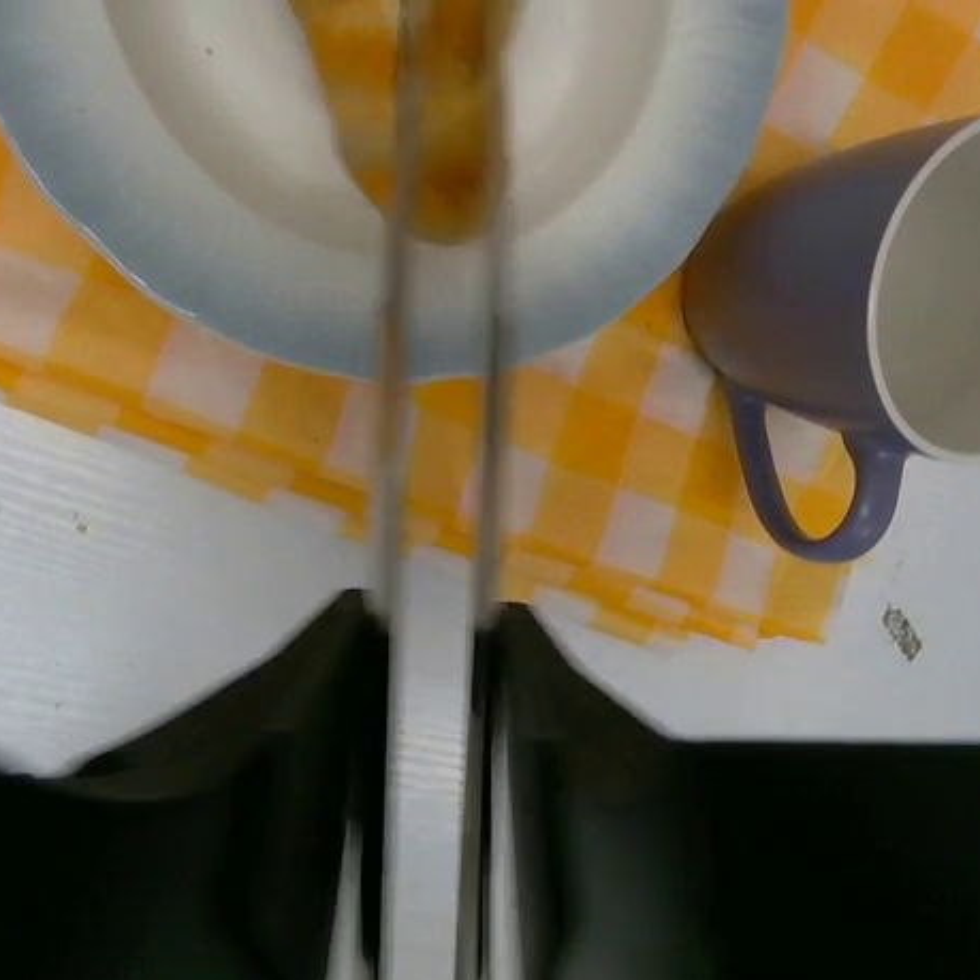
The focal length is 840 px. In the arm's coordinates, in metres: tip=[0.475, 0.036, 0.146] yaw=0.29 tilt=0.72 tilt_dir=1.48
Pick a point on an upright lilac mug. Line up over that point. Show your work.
Upright lilac mug: pixel (978, 278)
Spot straight below the gripper: (333, 499)
Gap right in the picture ≈ 0.168 m
Gap up in the picture ≈ 0.065 m
Picture right, in the arm's axes = (cos(yaw), sin(yaw)) = (cos(0.29), sin(0.29)) = (0.958, 0.286)
Picture up, in the arm's axes = (-sin(yaw), cos(yaw)) = (-0.286, 0.958)
Move = gap right × picture right + gap up × picture up = 0.168 × (0.958, 0.286) + 0.065 × (-0.286, 0.958) = (0.142, 0.110) m
Goal = tip + move = (0.475, 0.036) + (0.142, 0.110) = (0.617, 0.146) m
Distance to move = √(0.142² + 0.110²) = 0.180 m
Lined up already (within 0.02 m)? 0.180 ≥ 0.02, so no
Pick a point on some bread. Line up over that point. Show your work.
Bread: pixel (449, 184)
Spot straight below the gripper: (333, 499)
Gap right in the picture ≈ 0.030 m
Gap up in the picture ≈ 0.088 m
Picture right, in the arm's axes = (cos(yaw), sin(yaw)) = (cos(0.29), sin(0.29)) = (0.958, 0.286)
Picture up, in the arm's axes = (-sin(yaw), cos(yaw)) = (-0.286, 0.958)
Move = gap right × picture right + gap up × picture up = 0.030 × (0.958, 0.286) + 0.088 × (-0.286, 0.958) = (0.004, 0.093) m
Goal = tip + move = (0.475, 0.036) + (0.004, 0.093) = (0.479, 0.129) m
Distance to move = √(0.004² + 0.093²) = 0.093 m
Lined up already (within 0.02 m)? 0.093 ≥ 0.02, so no
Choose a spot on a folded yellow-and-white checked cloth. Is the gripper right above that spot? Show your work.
Folded yellow-and-white checked cloth: pixel (615, 492)
Spot straight below the gripper: (333, 499)
Gap right in the picture ≈ 0.095 m
Gap up in the picture ≈ -0.003 m
Picture right, in the arm's axes = (cos(yaw), sin(yaw)) = (cos(0.29), sin(0.29)) = (0.958, 0.286)
Picture up, in the arm's axes = (-sin(yaw), cos(yaw)) = (-0.286, 0.958)
Move = gap right × picture right + gap up × picture up = 0.095 × (0.958, 0.286) + (-0.003) × (-0.286, 0.958) = (0.092, 0.024) m
Goal = tip + move = (0.475, 0.036) + (0.092, 0.024) = (0.567, 0.060) m
Distance to move = √(0.092² + 0.024²) = 0.095 m
Lined up (within 0.02 m)? 0.095 ≥ 0.02, so no
